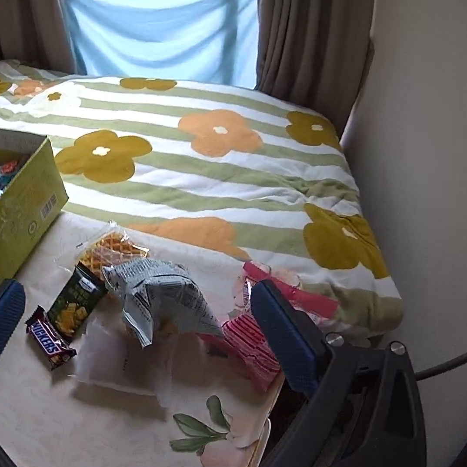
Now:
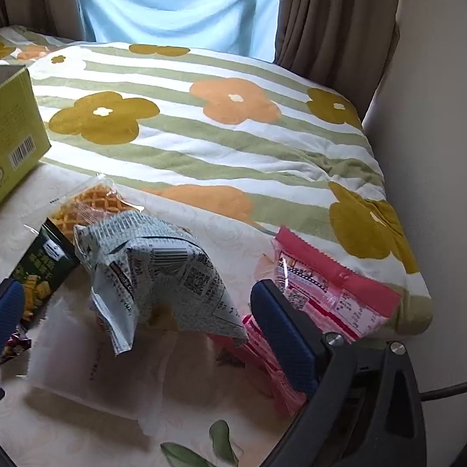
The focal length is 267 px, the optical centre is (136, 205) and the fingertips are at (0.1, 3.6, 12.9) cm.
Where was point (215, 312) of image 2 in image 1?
[201, 319]
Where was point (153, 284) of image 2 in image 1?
[160, 303]
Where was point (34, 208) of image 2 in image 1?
[63, 252]
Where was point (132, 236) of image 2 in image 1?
[147, 276]
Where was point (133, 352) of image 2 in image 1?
[152, 347]
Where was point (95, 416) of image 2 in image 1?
[126, 399]
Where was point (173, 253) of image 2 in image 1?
[173, 285]
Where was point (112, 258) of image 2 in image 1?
[136, 290]
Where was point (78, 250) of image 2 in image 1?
[108, 284]
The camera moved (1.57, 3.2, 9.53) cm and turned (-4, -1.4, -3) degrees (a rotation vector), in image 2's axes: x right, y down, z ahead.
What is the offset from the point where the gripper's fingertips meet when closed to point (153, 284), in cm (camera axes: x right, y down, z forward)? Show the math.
Same point in image 1: (160, 303)
Lens distortion: small
With the camera's turn undone = (160, 303) rotated by (4, 1.4, 3) degrees = (161, 284)
Parallax in x = 161 - 153 = 8 px, too small to triangulate
Depth: about 16.3 cm
Right of the camera: about 1.0 cm
Down from the camera: about 5.0 cm
From the fingertips = (right, down, depth) - fingertips = (1.0, 5.0, 16.3) - (0.1, 3.6, 12.9) = (0.9, 1.4, 3.4) cm
Between the fingers? no
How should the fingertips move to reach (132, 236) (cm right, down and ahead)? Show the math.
Same point in image 1: (147, 276)
Lens distortion: too large to triangulate
Depth: about 15.7 cm
Right of the camera = (x - centre x) * depth / focal length = (132 - 136) * 15.7 / 267 = -0.2 cm
Down from the camera = (y - centre y) * depth / focal length = (236 - 205) * 15.7 / 267 = 1.8 cm
From the fingertips = (right, down, depth) - fingertips = (-0.2, 1.8, 15.7) - (0.1, 3.6, 12.9) = (-0.3, -1.8, 2.8) cm
Between the fingers? no
